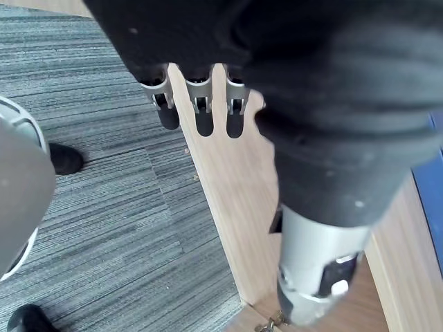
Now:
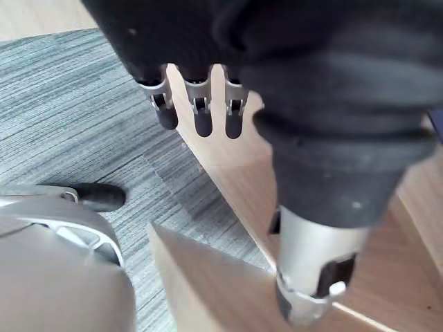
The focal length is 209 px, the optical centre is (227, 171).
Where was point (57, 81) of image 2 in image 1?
[90, 61]
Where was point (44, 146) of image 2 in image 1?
[56, 114]
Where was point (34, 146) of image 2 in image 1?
[46, 110]
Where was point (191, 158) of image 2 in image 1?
[190, 164]
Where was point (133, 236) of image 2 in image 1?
[110, 224]
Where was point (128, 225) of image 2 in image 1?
[109, 211]
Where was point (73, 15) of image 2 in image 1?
hidden
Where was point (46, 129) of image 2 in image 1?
[63, 99]
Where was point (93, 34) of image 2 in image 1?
hidden
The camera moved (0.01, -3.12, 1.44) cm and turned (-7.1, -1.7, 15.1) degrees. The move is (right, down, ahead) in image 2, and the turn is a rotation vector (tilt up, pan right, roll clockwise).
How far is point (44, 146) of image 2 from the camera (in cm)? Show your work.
In image 1: (56, 114)
Lens distortion: small
With the camera's turn undone = (56, 114) rotated by (7.1, 1.7, -15.1) degrees = (49, 134)
Shift in y = 134 - 146 = -12 px
Pixels from centre = 134 - 171 = -37 px
Depth = (focal length × move down - pixels from centre × move ahead) / shift = (209 × (-3.12) - (-37) × 1.44) / (-12) = (-652.08 - (-53.28)) / (-12) = -598.8 / (-12) = 49.9 cm
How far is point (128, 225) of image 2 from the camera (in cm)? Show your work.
In image 1: (109, 211)
Lens distortion: small
With the camera's turn undone = (109, 211) rotated by (7.1, 1.7, -15.1) degrees = (130, 212)
Shift in y = 212 - 225 = -13 px
Pixels from centre = 212 - 171 = 41 px
Depth = (focal length × move down - pixels from centre × move ahead) / shift = (209 × (-3.12) - 41 × 1.44) / (-13) = (-652.08 - 59.04) / (-13) = -711.12 / (-13) = 54.7 cm
